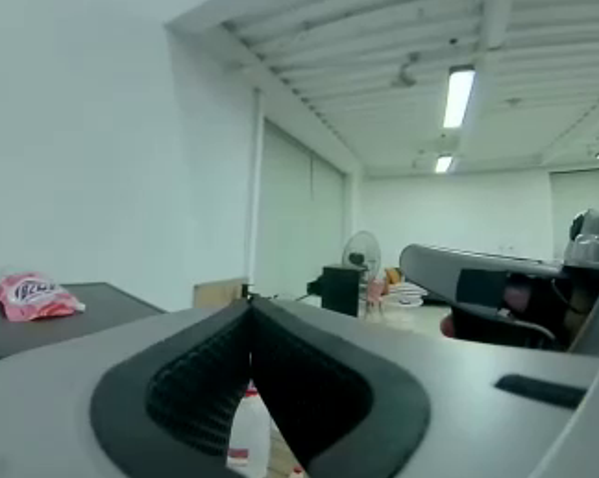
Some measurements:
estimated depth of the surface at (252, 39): 1825 mm
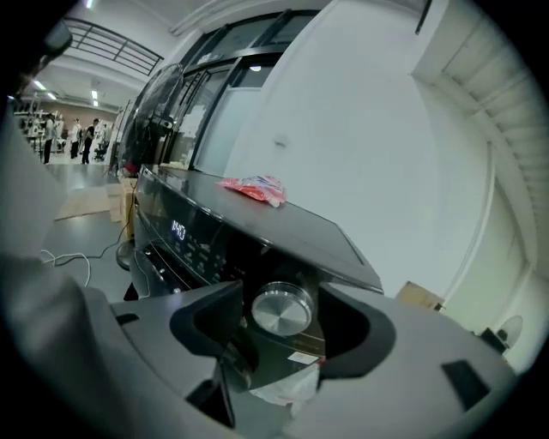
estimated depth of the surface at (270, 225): 155 mm
